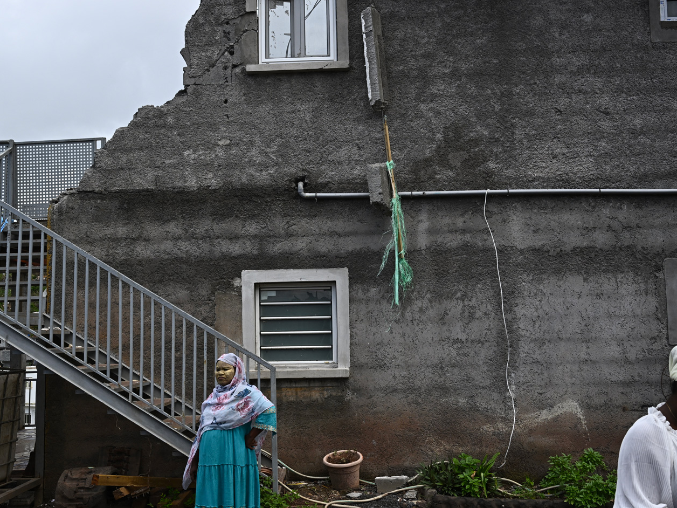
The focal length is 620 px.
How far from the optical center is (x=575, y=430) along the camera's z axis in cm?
674

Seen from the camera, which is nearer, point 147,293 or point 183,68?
point 147,293

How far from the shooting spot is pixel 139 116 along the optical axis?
716cm

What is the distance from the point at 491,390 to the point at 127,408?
3801mm

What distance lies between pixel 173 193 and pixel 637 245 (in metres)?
5.21

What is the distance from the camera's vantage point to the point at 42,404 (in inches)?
266

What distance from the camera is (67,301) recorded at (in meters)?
6.87

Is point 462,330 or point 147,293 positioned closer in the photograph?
point 147,293

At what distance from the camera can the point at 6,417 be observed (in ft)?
20.7

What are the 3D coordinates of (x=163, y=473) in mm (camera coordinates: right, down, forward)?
(-1919, 2407, 6673)

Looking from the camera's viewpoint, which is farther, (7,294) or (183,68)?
(183,68)

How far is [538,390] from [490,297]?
3.68 ft

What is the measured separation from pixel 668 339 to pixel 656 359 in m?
0.25

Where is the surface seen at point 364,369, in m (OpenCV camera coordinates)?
(0.28, 1.27, 6.81)

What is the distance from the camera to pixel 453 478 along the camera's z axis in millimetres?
6030

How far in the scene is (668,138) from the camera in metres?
7.14

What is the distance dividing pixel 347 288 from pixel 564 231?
249cm

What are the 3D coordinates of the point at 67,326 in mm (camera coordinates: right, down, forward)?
(-3051, 816, 6872)

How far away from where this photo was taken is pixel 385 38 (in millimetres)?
7307

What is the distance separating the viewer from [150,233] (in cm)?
697

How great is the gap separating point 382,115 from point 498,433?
377cm
